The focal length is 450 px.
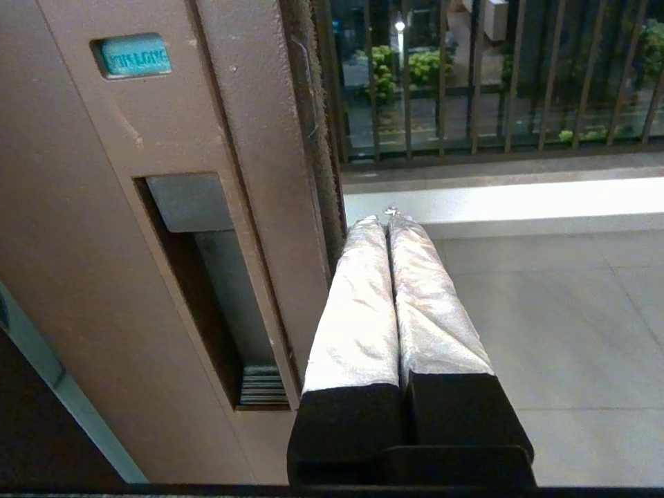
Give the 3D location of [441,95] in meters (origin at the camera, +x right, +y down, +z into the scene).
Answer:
(0.421, -0.592, 1.716)

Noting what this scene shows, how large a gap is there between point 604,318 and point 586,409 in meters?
0.352

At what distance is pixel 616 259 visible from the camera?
1577 mm

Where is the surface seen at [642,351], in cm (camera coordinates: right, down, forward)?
(91.8, 30.1, 128.3)

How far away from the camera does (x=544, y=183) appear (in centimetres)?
166.3

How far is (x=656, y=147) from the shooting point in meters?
1.685

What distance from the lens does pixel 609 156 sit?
171.2 centimetres

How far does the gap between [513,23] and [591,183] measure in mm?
642

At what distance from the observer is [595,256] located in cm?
159.8

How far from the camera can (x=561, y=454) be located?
1107 mm

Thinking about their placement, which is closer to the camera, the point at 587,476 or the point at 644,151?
the point at 587,476

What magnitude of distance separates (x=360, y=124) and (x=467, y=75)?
0.448 metres

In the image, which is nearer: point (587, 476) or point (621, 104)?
point (587, 476)

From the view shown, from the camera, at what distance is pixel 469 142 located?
1805mm

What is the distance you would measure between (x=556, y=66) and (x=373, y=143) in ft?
2.382

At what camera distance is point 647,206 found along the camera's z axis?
1651 mm

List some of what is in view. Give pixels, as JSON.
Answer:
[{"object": "small teal label", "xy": [131, 57]}]
